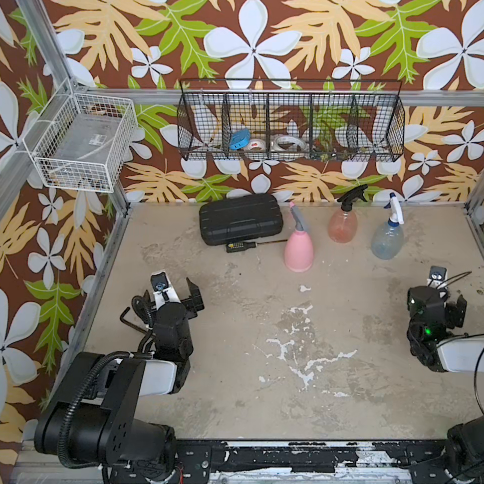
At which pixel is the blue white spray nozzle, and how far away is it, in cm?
(395, 206), 98.9 cm
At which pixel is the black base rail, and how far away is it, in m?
(177, 465), 0.750 m
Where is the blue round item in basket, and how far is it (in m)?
(239, 139), 0.968 m
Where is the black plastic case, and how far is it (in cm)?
(237, 218), 111.8 cm
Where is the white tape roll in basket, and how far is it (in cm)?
(285, 142), 100.2 cm
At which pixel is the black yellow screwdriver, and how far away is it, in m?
(231, 246), 1.092 m
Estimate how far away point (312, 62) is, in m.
0.899
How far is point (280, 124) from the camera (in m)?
1.003
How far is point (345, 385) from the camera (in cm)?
86.3
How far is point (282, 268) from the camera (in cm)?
107.1
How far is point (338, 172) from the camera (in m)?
1.173
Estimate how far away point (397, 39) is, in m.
0.858
